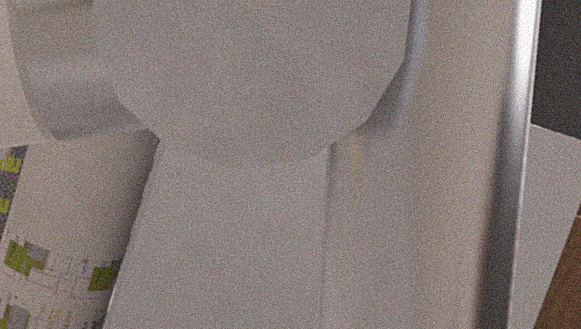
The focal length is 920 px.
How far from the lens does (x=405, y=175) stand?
321mm

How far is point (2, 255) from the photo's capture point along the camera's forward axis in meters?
0.640

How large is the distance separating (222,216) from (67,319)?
0.164 m

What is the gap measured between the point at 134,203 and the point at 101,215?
0.030m

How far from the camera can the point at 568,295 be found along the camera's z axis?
1.978 feet

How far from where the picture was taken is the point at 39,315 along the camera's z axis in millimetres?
628

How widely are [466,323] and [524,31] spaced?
4.09 inches

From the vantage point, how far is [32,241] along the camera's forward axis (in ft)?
2.045

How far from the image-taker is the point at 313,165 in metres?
0.547

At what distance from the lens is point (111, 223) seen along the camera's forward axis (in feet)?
2.078

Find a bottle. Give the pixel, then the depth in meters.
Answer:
(57, 269), 0.624 meters

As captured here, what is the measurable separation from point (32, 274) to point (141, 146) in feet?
0.378

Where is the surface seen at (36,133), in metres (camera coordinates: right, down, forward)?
(-0.086, -0.010, 0.308)

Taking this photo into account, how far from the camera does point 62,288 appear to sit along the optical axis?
628 millimetres

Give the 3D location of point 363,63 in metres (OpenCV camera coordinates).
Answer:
(0.022, -0.031, 0.281)
